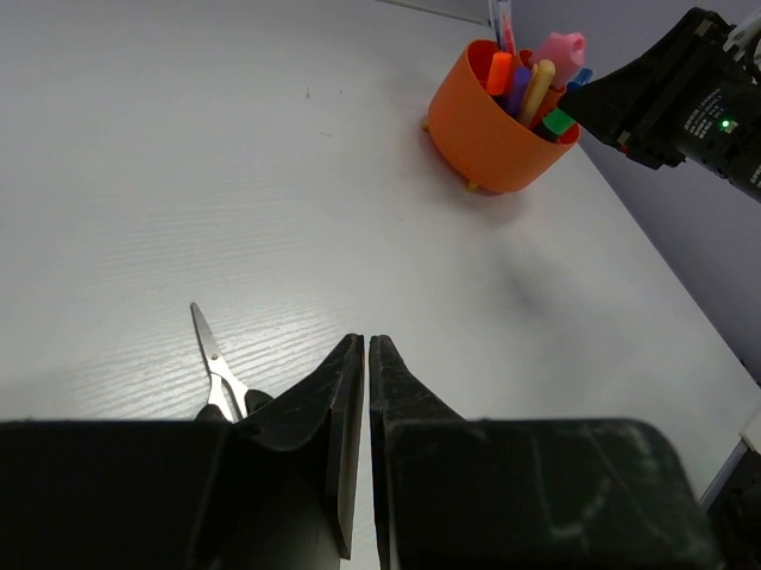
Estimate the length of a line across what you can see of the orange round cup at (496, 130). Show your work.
True size ~ 13.8 cm
Edges: (444, 78), (540, 174)
Size in pixels = sqrt((540 - 444)**2 + (174 - 78)**2) = 136 px
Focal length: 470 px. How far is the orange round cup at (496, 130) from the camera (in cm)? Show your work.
Depth = focal length * true size / size in pixels = 470 * 13.8 / 136 = 47.7 cm
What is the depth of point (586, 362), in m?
0.451
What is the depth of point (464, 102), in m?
0.445
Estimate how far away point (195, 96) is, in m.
0.379
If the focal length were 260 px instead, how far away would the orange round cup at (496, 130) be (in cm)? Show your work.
Depth = focal length * true size / size in pixels = 260 * 13.8 / 136 = 26.4 cm
